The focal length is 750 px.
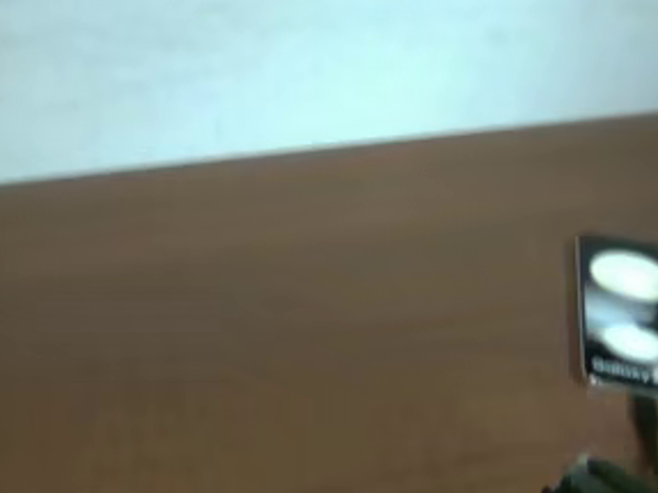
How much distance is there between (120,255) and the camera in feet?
1.845

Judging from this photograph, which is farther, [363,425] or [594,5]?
[594,5]

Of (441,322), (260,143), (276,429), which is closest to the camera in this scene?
(276,429)

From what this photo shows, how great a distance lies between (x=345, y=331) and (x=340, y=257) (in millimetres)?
83

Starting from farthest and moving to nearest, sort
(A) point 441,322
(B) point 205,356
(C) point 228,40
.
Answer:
(C) point 228,40 > (A) point 441,322 > (B) point 205,356

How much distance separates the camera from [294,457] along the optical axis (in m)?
0.418

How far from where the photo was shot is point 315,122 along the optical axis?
2.322ft

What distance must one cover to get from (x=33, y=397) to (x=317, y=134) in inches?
15.00

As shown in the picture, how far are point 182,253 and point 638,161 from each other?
0.439m

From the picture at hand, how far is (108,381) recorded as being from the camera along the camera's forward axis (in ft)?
1.489

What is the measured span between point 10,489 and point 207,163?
1.234 feet

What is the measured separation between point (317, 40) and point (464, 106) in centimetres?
17.1

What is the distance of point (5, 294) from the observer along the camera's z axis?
51.4 centimetres

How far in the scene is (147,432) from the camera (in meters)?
0.424

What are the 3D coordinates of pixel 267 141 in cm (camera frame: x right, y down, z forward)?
(-6.0, -10.0, 70.3)

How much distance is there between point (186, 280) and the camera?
0.543 metres

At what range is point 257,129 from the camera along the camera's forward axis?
27.29 inches

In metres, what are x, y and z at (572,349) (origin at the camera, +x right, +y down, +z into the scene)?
(0.154, 0.066, 0.511)

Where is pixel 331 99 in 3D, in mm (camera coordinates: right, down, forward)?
(0, -137, 699)

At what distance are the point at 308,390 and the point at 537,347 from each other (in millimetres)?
156

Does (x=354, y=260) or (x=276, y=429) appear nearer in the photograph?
(x=276, y=429)

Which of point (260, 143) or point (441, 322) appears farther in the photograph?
point (260, 143)

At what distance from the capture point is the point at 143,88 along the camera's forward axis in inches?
25.00
